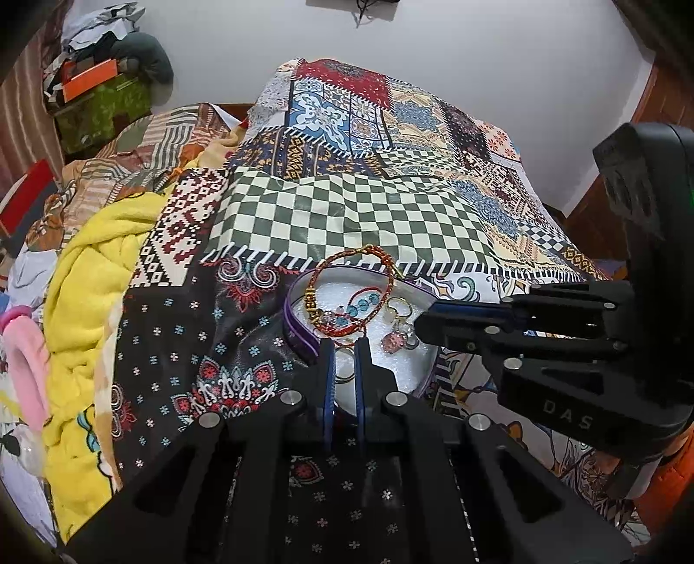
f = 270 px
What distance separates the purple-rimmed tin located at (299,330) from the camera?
roughly 14.7 cm
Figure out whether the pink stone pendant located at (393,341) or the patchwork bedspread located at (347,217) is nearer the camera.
the pink stone pendant
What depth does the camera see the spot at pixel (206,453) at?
roughly 5.1 cm
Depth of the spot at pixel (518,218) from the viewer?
roughly 43.3 cm
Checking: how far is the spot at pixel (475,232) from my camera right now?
roughly 24.0 cm
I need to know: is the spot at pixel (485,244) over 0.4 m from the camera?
no
